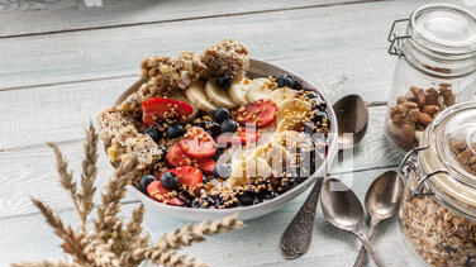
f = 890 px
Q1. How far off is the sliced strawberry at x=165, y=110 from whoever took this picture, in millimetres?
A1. 734 mm or so.

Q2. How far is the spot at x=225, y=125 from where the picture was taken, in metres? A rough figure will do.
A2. About 0.73 m.

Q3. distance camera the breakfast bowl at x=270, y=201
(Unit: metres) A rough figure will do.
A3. It's about 0.67 m away.

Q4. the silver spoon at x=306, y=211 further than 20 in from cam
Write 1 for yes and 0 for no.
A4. 1

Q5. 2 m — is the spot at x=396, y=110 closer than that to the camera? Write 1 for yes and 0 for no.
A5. 1

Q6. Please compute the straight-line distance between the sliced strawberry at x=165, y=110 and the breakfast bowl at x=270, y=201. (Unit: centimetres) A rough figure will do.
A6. Around 13 cm, point to point.

